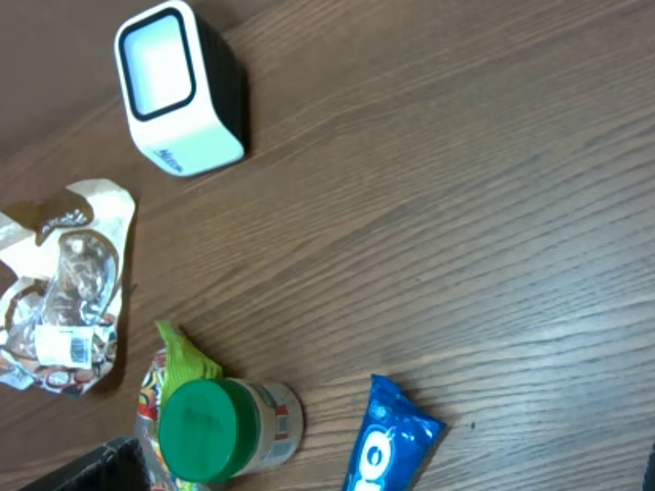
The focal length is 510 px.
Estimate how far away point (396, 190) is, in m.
0.41
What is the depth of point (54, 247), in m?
0.51
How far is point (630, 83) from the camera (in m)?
0.36
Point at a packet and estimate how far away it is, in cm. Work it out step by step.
Pixel: (43, 347)
Edges: (29, 385), (51, 197)
Span in the image = √((51 − 29)² + (385 − 197)²) = 189 px
Physical span ≈ 18.2 cm
Depth = focal length × physical span ÷ span in the image = 510 × 18.2 ÷ 189 = 49.1 cm
